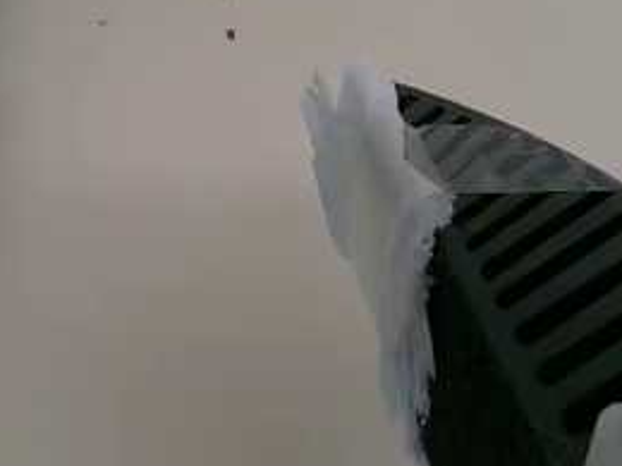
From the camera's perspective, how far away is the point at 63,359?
1.052ft

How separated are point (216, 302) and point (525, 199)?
24.9cm

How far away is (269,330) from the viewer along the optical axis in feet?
1.112

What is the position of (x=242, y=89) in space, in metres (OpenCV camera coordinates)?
(-0.030, -0.062, 0.401)

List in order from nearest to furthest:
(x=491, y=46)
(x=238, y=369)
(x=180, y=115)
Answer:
(x=238, y=369) < (x=180, y=115) < (x=491, y=46)

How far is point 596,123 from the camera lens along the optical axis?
1.371 feet

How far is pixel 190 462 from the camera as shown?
30.9 cm

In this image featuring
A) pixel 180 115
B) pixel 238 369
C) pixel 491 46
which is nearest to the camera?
pixel 238 369

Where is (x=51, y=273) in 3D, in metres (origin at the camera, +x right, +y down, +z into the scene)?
(-0.095, 0.015, 0.338)

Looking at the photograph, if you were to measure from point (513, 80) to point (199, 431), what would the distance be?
0.213 m

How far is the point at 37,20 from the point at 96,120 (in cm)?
6.9

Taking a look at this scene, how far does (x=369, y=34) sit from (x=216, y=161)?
0.341ft

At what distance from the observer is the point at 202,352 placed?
1.083 ft

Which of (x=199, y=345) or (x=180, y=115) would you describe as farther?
(x=180, y=115)

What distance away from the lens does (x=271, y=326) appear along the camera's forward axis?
0.340 meters

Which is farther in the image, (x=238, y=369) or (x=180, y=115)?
(x=180, y=115)

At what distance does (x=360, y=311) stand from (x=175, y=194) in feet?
0.272

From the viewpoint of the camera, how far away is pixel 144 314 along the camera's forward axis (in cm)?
33.5

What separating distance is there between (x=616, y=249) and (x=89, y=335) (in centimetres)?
25.6

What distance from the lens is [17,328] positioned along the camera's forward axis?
324mm

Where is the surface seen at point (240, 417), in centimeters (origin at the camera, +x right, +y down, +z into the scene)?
(-2.4, 6.0, 32.0)

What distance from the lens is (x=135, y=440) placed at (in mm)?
310
